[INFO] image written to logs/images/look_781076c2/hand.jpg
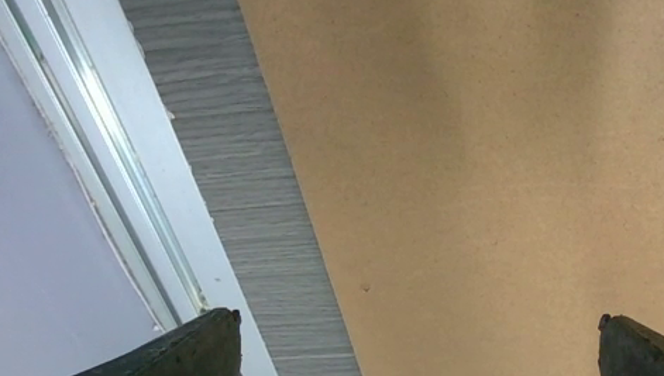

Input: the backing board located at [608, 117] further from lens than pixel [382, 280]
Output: no
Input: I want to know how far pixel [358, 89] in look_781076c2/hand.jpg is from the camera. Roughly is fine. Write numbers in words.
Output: one hundred ninety-nine millimetres
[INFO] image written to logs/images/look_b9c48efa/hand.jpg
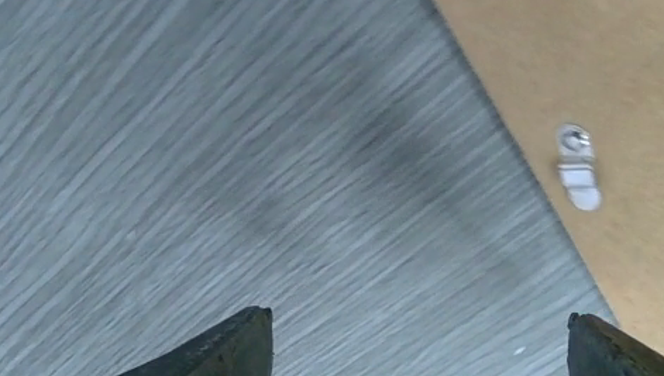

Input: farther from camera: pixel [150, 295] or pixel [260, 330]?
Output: pixel [150, 295]
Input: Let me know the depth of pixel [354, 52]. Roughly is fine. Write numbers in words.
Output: one hundred forty-five millimetres
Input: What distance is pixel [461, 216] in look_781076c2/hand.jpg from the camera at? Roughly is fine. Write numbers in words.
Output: two hundred fifteen millimetres
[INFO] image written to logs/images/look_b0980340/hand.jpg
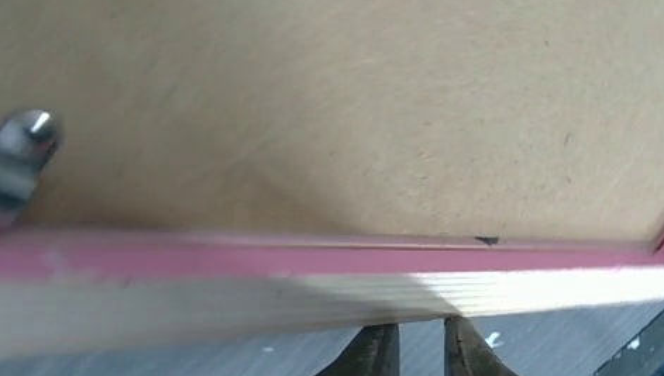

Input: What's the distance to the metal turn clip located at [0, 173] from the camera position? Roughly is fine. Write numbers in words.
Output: ninety-nine millimetres
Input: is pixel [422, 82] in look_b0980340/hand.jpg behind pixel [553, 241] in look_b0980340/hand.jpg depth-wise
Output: no
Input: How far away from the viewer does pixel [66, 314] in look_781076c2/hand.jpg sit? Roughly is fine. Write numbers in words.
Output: three hundred four millimetres
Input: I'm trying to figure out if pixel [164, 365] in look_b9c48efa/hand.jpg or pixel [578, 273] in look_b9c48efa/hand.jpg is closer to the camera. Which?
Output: pixel [164, 365] in look_b9c48efa/hand.jpg
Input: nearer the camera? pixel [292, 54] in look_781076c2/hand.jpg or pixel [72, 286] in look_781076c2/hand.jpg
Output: pixel [292, 54] in look_781076c2/hand.jpg
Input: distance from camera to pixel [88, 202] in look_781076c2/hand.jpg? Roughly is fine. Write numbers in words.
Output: three hundred nineteen millimetres
